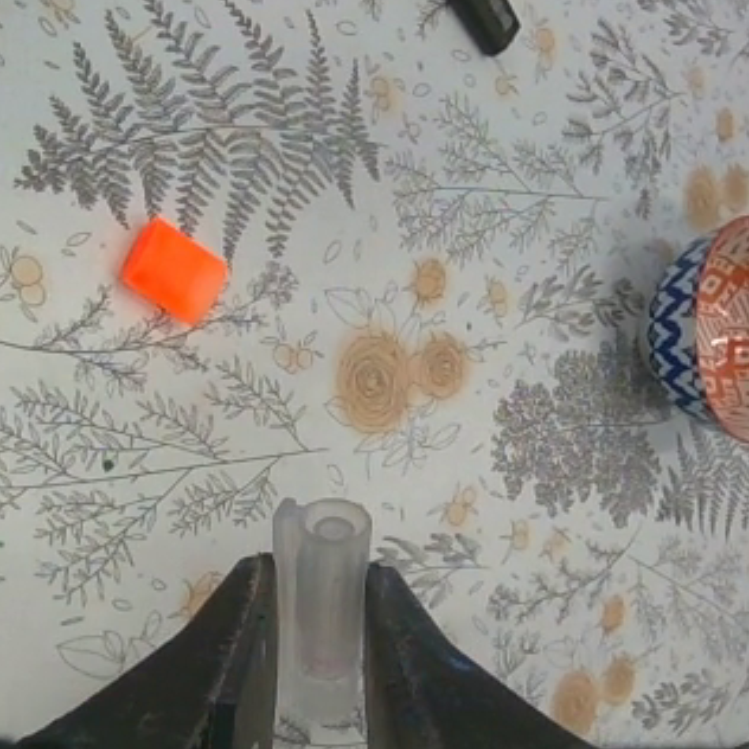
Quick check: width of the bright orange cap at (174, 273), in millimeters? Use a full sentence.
In reality, the bright orange cap at (174, 273) is 34 millimeters wide.
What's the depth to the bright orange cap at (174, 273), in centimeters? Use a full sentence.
From where the picture was taken, the bright orange cap at (174, 273) is about 32.0 centimeters away.
